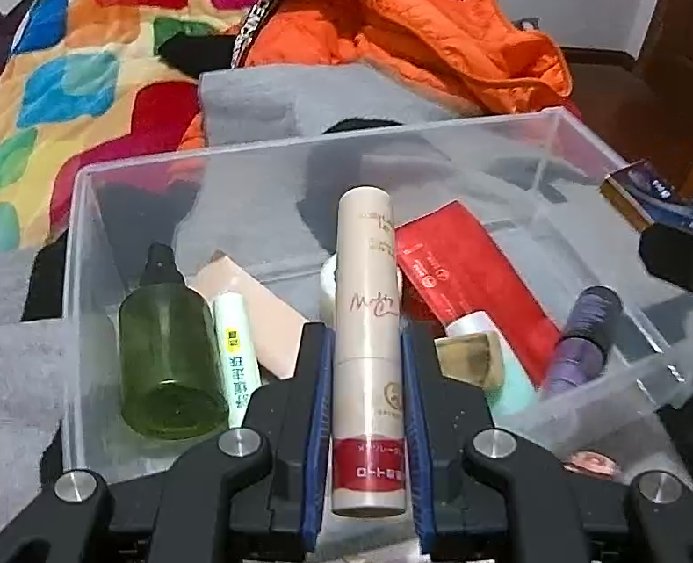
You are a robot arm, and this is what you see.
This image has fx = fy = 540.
**Question:** how much deeper in the frame is the spot at pixel column 533, row 159 than the spot at pixel column 558, row 552
**Answer:** 23.7 centimeters.

**Question:** For this image, determine the depth of the spot at pixel column 236, row 202.
**Answer:** 24.9 centimeters.

**Question:** Which of the spot at pixel column 404, row 117 and the spot at pixel column 414, row 249 is the camera farther from?
**Answer:** The spot at pixel column 404, row 117.

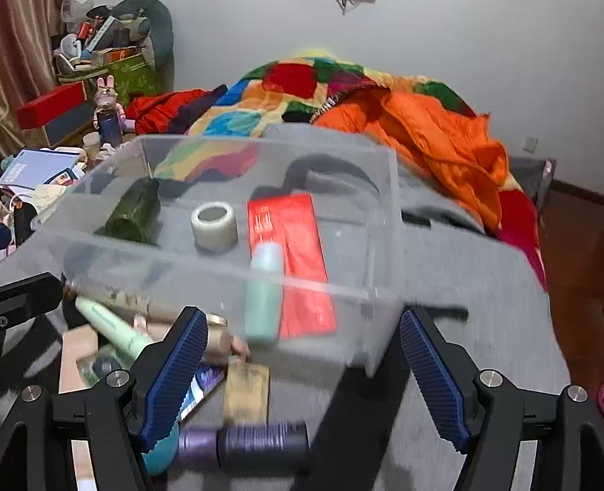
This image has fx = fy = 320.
**Question:** For this image, determine the depth of the spot at pixel column 44, row 253.
**Answer:** 25.6 centimeters.

**Question:** Which of the spot at pixel column 338, row 393 and the spot at pixel column 480, row 112 is the camera farther from?
**Answer:** The spot at pixel column 480, row 112.

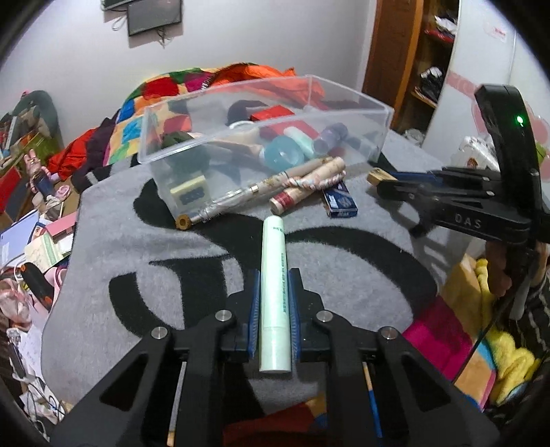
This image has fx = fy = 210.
**Question:** For this image, determine the depth of the spot at pixel column 174, row 82.
**Answer:** 65.5 centimeters.

**Question:** Which of the spot at pixel column 378, row 235 and the spot at pixel column 137, row 198 is the camera farther from?
**Answer:** The spot at pixel column 137, row 198.

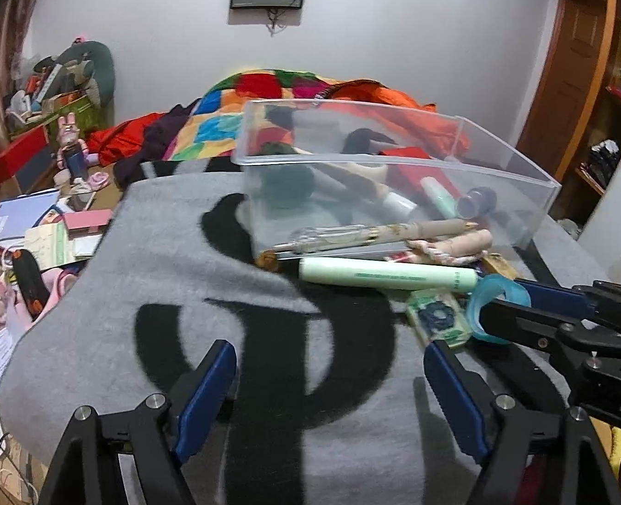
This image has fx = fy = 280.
**Question:** For this image, determine the depth of the spot at pixel column 383, row 460.
**Answer:** 9.0 centimeters.

**Question:** Which of the spot at pixel column 357, row 149 and the spot at pixel column 376, row 48 is the camera farther from?
**Answer:** The spot at pixel column 376, row 48.

